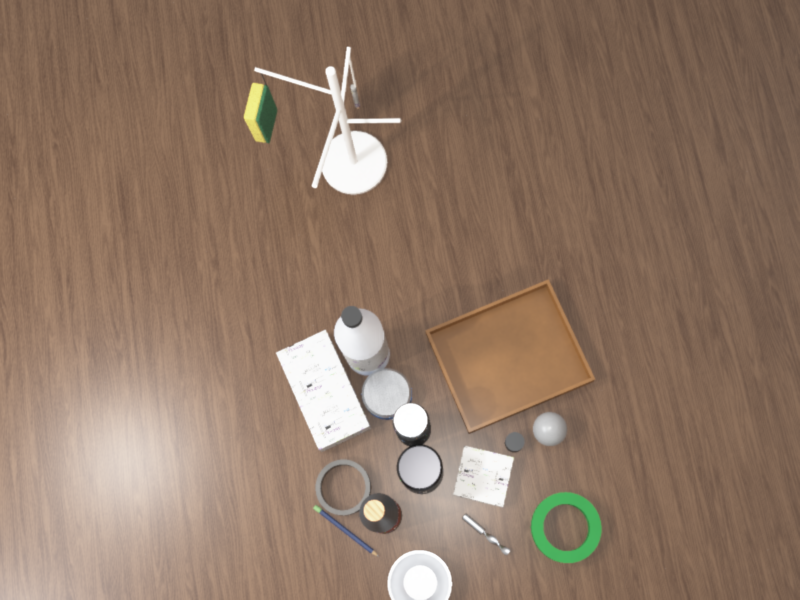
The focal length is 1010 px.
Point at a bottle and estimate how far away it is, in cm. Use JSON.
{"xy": [380, 513], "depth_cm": 147.9}
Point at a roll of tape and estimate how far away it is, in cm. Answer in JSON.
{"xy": [591, 523], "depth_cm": 166.1}
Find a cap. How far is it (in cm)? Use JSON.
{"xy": [514, 442], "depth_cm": 169.7}
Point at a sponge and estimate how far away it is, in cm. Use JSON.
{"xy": [261, 113], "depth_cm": 158.5}
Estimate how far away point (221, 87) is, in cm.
190.8
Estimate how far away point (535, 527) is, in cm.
166.4
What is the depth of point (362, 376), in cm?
176.3
